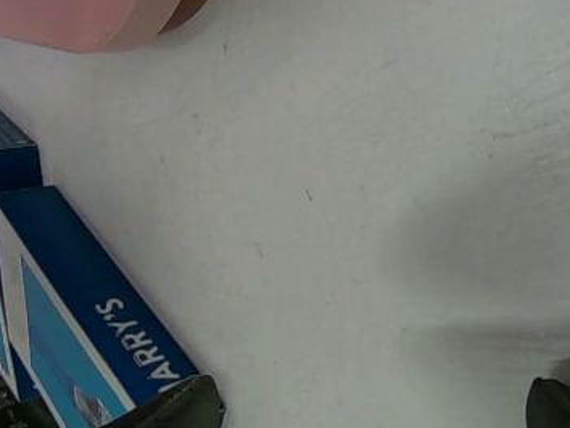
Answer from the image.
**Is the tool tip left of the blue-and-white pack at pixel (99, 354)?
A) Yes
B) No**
B)

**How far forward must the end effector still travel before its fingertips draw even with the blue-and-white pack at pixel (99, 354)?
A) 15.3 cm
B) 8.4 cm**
B)

